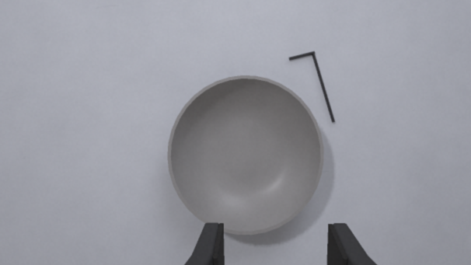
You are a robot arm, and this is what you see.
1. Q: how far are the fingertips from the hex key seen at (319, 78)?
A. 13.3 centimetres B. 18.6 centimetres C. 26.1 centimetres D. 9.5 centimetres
B
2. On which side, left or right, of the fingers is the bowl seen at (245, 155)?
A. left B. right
A
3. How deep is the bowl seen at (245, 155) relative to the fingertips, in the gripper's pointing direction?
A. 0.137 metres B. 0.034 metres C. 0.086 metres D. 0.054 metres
A
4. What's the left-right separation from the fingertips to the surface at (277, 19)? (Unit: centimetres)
right: 1.4 centimetres
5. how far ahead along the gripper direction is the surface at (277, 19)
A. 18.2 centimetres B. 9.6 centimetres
A
